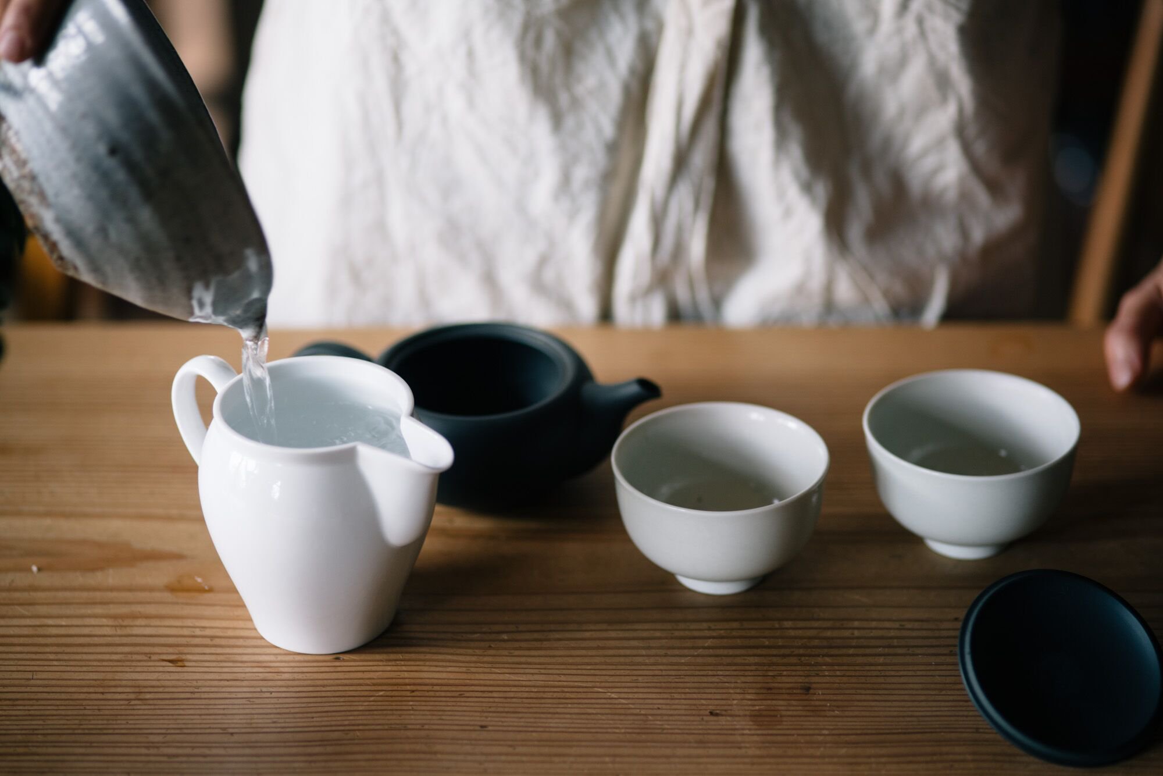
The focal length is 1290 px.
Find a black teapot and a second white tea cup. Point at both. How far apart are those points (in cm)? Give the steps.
Black teapot: at (505, 407), depth ≈ 59.1 cm
Second white tea cup: at (720, 490), depth ≈ 54.8 cm
Gap across the image ≈ 10.0 cm
Depth gap = 59.1 − 54.8 = 4.3 cm
Total distance = √(gap across the image² + depth gap²) = √(10.0² + 4.3²) = 10.9 cm
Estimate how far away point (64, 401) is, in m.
0.65
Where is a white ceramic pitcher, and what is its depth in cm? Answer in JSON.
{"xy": [311, 502], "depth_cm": 44.4}
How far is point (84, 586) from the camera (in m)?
0.52
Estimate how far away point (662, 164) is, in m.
0.69
